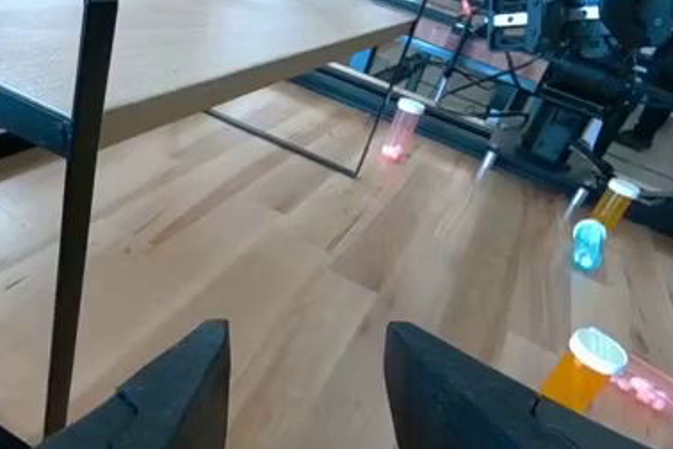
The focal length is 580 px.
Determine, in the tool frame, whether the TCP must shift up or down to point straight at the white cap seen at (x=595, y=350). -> down
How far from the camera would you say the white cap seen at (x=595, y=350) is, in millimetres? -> 284 millimeters
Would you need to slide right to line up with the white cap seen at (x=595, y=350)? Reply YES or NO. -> YES
